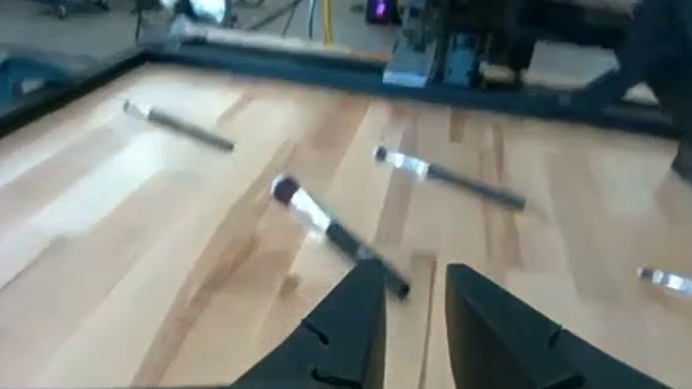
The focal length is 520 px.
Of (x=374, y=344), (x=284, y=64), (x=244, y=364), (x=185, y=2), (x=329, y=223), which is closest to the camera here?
(x=374, y=344)

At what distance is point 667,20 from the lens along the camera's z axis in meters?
0.219

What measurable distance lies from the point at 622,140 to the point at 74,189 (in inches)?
20.01

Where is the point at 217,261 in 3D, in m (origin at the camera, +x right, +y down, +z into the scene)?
(-0.078, 0.041, 0.321)

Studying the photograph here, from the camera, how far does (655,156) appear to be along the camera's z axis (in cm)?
50.0

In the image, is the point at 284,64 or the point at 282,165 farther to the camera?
the point at 284,64

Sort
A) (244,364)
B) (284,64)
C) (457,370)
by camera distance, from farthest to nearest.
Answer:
(284,64) > (244,364) > (457,370)

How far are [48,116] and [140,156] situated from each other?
0.120m

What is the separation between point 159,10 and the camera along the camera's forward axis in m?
3.180

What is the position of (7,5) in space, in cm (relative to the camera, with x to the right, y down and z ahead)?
(-247.3, -138.3, 389.8)

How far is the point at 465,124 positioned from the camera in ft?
1.757

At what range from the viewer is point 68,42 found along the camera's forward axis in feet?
10.723

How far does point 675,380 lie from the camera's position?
25.8 centimetres

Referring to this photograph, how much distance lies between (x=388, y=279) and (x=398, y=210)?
85 millimetres

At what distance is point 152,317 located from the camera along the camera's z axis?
10.94 inches

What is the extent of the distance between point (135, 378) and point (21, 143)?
284mm

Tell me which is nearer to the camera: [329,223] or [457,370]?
[457,370]

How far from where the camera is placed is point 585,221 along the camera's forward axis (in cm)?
38.5

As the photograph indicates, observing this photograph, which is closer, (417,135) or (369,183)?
(369,183)

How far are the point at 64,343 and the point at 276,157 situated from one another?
22.5 centimetres

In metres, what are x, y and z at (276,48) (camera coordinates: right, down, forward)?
(-0.087, -0.183, 0.657)

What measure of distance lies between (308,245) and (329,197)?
0.061 metres

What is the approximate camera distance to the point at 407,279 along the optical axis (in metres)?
0.316
